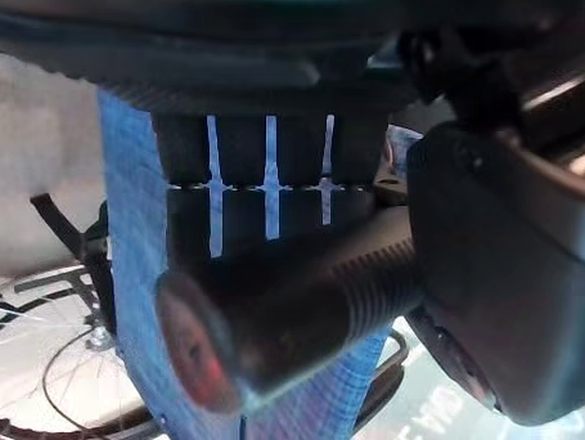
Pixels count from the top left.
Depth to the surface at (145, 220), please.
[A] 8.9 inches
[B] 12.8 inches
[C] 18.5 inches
B

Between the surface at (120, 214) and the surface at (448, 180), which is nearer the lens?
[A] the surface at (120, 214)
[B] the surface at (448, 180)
B

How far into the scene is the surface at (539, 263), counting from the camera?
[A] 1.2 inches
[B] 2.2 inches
B

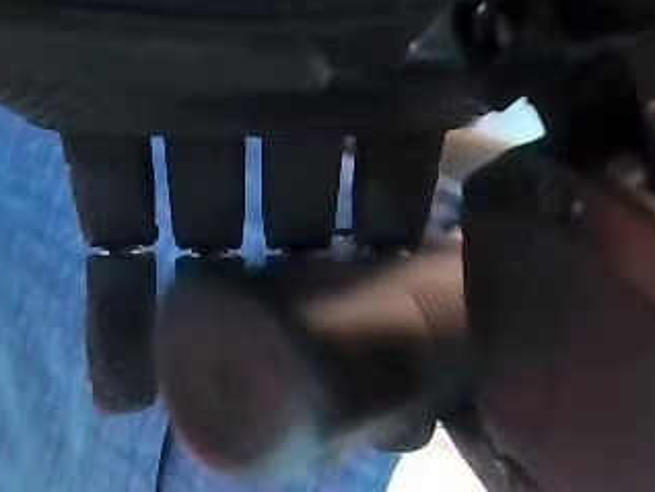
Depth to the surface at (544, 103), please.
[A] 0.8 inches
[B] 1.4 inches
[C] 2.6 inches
C

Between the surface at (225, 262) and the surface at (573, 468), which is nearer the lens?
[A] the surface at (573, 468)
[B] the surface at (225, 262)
A

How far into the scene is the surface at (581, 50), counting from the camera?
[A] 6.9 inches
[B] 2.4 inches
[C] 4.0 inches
B

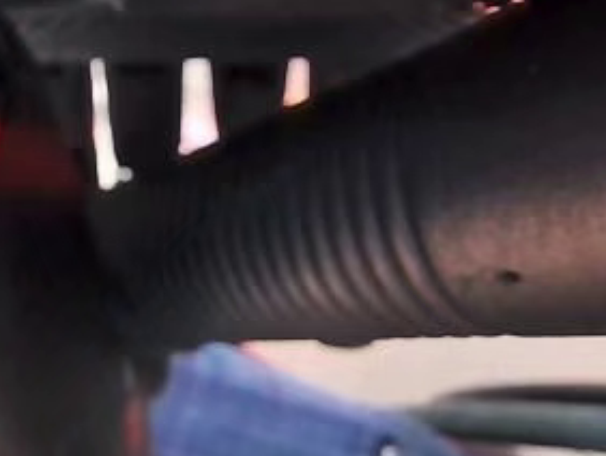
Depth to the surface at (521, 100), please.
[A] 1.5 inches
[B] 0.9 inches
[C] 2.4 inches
C

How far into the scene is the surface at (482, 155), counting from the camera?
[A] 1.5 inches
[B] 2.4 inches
B

